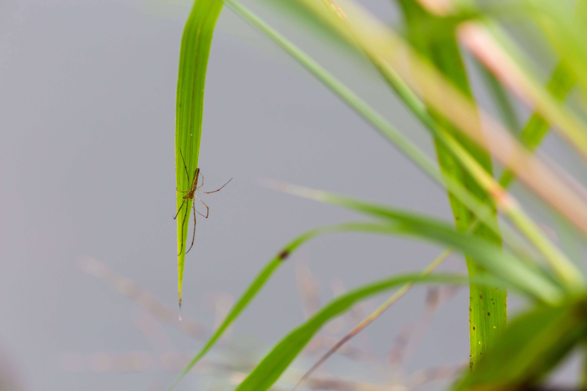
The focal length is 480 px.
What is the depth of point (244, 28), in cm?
17.5
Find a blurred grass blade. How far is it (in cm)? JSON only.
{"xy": [445, 237], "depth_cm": 14.8}
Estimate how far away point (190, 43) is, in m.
0.18
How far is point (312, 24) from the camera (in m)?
0.15
